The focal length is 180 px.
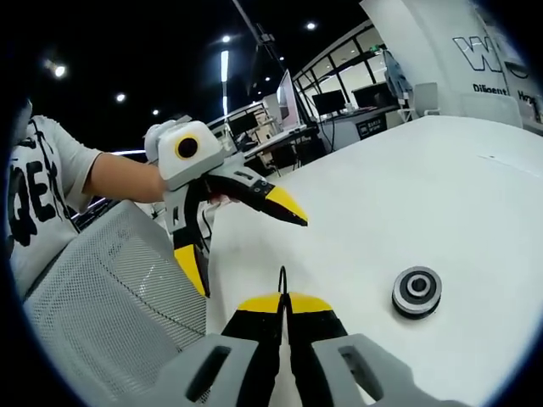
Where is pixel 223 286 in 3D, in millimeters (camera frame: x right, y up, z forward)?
(-76, -105, 221)

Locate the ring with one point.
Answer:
[282,278]

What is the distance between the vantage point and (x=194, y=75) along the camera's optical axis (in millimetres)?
2445

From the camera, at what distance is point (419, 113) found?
4.772 ft

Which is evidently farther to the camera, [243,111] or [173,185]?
[243,111]

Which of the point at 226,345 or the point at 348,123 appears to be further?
the point at 348,123

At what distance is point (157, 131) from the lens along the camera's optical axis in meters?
0.16

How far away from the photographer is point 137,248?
19.6 cm

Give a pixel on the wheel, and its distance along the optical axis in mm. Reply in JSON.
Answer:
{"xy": [417, 291], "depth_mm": 92}

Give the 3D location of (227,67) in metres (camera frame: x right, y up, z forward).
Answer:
(-0.955, 2.617, 2.464)

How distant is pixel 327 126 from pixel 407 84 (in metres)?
1.30

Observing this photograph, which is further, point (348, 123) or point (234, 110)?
point (234, 110)

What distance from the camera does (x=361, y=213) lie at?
238 millimetres

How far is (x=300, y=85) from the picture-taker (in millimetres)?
4037

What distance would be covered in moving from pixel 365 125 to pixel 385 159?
1789 mm

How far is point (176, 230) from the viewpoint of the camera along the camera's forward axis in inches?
5.99

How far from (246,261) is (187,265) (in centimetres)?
12.7

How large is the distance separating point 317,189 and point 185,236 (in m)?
0.29

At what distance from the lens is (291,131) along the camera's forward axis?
617 mm
